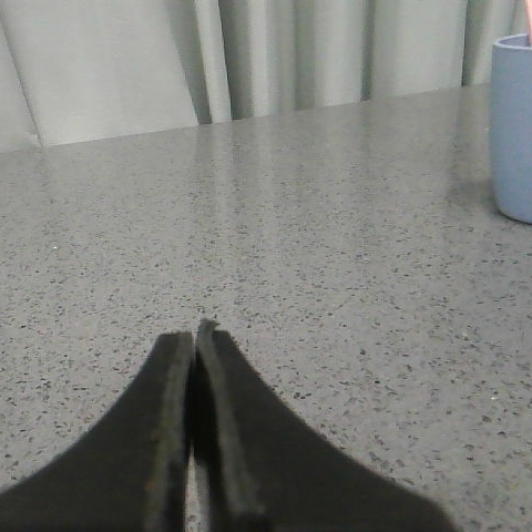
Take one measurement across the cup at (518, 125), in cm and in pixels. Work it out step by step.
Physical size ~ 11.1 cm
Edges: (518, 36), (518, 218)
Size in pixels = 218 - 36 = 182 px
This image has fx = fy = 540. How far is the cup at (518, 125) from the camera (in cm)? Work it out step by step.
Distance from the camera = focal length * physical size / size in pixels = 540 * 11.1 / 182 = 32.9 cm
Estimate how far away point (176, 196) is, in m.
0.451
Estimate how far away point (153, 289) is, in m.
0.313
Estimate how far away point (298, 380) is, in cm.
22.9
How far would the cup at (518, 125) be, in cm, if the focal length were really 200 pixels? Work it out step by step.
Distance from the camera = focal length * physical size / size in pixels = 200 * 11.1 / 182 = 12.2 cm
